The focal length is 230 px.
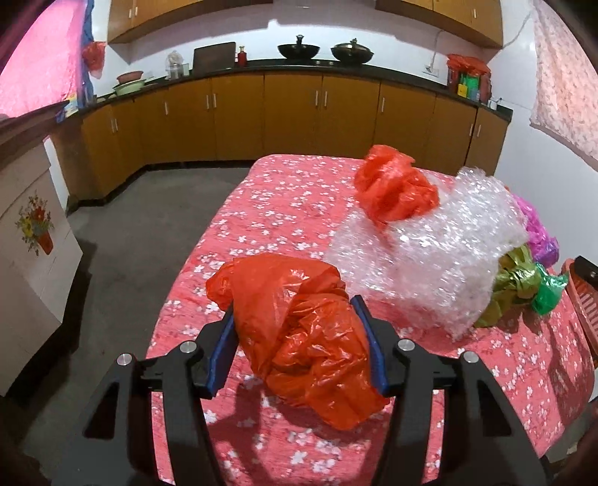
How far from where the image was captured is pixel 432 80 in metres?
1.416

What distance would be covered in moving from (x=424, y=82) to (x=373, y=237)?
2.175 m

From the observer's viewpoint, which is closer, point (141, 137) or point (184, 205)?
point (184, 205)

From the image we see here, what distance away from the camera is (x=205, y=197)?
134.3 cm

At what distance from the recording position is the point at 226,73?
3.860ft

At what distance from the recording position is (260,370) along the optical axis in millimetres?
85

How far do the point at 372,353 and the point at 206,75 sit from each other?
1.756m

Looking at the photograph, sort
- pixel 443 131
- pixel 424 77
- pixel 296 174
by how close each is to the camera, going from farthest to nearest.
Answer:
pixel 424 77 > pixel 443 131 > pixel 296 174

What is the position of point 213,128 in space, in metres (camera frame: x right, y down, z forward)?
(-0.611, -0.834, 1.438)

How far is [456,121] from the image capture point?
1194 mm

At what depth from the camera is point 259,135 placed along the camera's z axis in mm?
1471

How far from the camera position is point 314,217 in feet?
0.903

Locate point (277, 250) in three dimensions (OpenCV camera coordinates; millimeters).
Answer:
(-21, 7, 229)

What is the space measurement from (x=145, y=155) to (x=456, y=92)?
2778 mm

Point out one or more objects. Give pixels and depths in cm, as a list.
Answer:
- flowered red counter (284, 209): 28.7 cm
- crumpled orange plastic bag (299, 337): 8.3 cm

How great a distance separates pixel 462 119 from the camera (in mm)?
1172

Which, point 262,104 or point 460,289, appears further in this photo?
point 262,104

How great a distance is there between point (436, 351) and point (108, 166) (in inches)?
78.31
